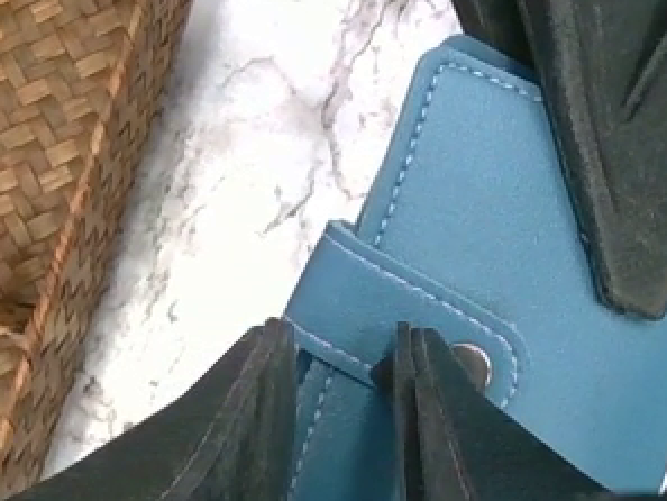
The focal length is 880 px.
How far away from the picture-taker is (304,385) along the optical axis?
0.150 metres

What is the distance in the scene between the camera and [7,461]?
0.902 ft

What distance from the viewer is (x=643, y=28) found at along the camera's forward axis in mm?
152

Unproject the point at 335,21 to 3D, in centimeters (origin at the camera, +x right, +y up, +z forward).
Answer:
(0.1, 9.2, 35.4)

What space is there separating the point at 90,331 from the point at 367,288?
0.716 ft

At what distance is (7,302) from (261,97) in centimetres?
12.3

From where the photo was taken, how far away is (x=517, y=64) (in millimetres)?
157

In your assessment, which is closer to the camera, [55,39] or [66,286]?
[66,286]

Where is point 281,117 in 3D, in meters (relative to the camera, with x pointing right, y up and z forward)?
(-0.020, 0.053, 0.351)

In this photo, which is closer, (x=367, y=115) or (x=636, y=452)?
(x=636, y=452)

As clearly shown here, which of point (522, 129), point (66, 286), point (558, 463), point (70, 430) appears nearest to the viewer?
point (558, 463)

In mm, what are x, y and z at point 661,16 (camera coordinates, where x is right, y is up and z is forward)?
(58, 41, 152)

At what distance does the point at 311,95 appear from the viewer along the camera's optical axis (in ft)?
1.157

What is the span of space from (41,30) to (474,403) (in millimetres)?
288

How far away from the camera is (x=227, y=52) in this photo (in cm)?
35.0

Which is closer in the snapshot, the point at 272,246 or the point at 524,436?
the point at 524,436

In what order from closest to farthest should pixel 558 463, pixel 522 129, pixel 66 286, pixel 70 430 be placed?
1. pixel 558 463
2. pixel 522 129
3. pixel 66 286
4. pixel 70 430

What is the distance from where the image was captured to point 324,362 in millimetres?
150

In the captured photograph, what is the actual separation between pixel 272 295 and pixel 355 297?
0.662ft

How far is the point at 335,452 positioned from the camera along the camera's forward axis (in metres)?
0.150

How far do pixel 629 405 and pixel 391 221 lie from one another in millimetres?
57

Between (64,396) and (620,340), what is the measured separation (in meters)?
0.230

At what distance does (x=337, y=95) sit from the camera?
0.354m
